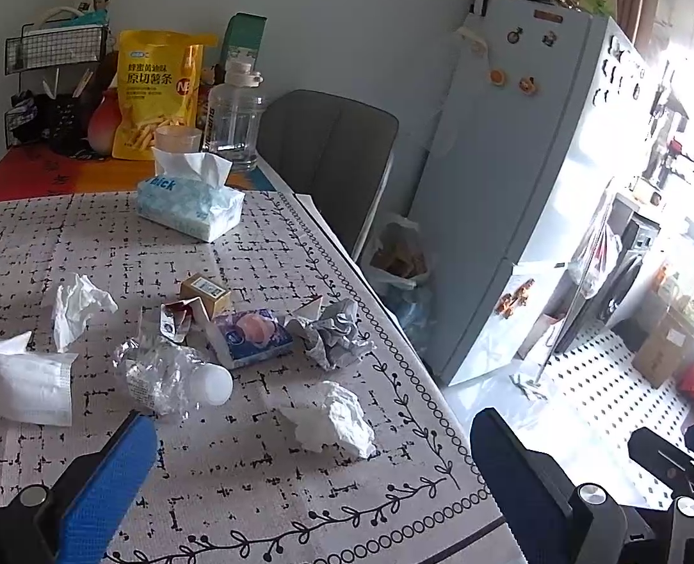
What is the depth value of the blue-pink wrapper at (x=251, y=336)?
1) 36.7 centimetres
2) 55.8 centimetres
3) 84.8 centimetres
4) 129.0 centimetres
1)
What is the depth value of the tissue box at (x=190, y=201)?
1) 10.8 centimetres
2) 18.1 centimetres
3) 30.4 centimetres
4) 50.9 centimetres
4)
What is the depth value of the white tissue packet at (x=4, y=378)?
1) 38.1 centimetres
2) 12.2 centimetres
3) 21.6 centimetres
3)
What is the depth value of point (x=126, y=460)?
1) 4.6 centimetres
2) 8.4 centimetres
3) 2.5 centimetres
2)
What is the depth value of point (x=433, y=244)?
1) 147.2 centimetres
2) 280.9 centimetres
1)
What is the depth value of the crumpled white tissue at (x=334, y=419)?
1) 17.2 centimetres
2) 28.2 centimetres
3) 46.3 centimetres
2)
